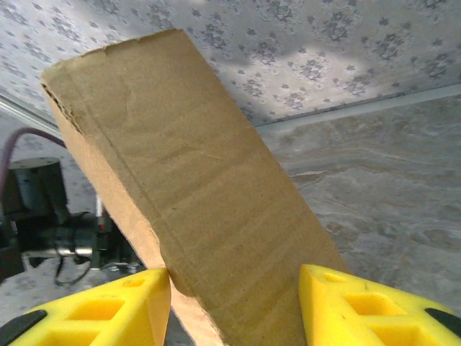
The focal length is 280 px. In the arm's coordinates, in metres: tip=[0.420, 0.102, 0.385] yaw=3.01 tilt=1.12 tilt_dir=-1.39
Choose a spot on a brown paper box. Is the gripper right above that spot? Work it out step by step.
Brown paper box: pixel (183, 172)
Where the gripper would land: (234, 279)
Offset right in the picture ≈ -0.002 m
Offset up in the picture ≈ 0.029 m
Picture right, in the arm's axes = (cos(yaw), sin(yaw)) = (cos(3.01), sin(3.01)) = (-0.991, 0.131)
Picture up, in the arm's axes = (-sin(yaw), cos(yaw)) = (-0.131, -0.991)
Move = offset right × picture right + offset up × picture up = -0.002 × (-0.991, 0.131) + 0.029 × (-0.131, -0.991) = (-0.002, -0.029) m
New position = tip + move = (0.420, 0.102) + (-0.002, -0.029) = (0.418, 0.073) m
Length of the move = √((-0.002)² + (-0.029)²) = 0.029 m
Lined up (within 0.02 m)? 0.029 ≥ 0.02, so no
